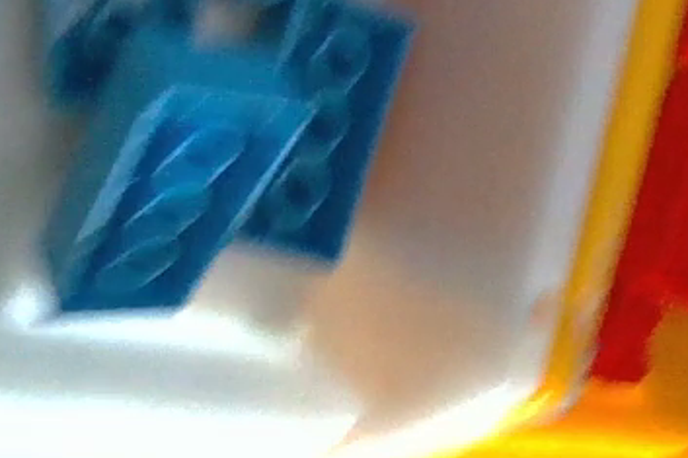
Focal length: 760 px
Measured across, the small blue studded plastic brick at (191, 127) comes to 0.04 meters.
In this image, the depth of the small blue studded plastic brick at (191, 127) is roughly 0.15 meters.
